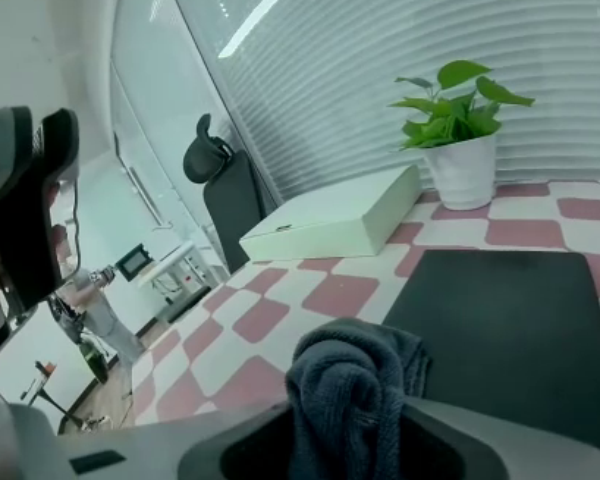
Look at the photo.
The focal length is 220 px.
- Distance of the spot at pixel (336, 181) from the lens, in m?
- Approx. 0.630 m
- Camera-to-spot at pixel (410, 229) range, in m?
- Approx. 0.295 m
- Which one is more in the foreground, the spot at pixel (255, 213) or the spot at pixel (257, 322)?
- The spot at pixel (257, 322)
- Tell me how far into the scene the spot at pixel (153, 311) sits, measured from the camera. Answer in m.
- Approx. 2.985 m
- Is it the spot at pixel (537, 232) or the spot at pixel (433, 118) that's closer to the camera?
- The spot at pixel (537, 232)
